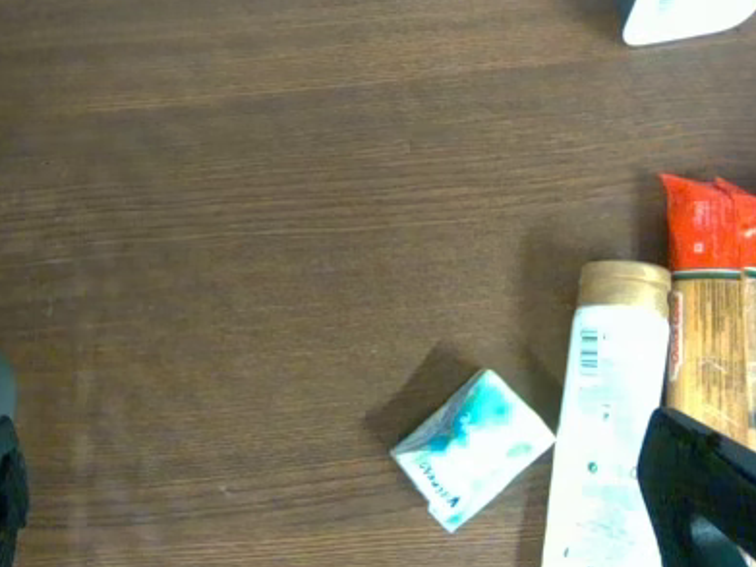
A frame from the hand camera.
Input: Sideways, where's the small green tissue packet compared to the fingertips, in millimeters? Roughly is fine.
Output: 79 millimetres to the right
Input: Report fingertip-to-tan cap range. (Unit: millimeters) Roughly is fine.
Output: 297 millimetres
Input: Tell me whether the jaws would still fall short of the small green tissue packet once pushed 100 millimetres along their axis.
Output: yes
